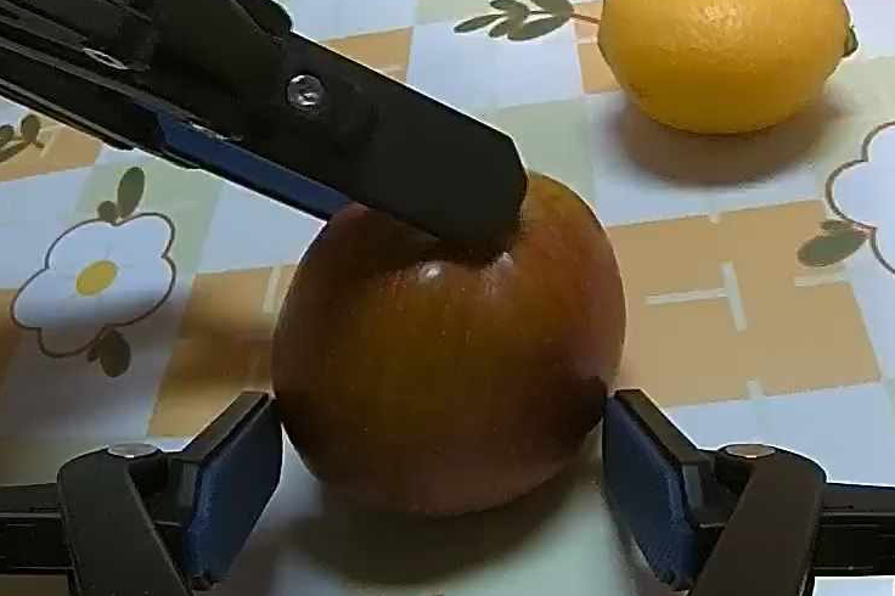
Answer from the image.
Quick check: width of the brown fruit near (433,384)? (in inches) 2.1 in
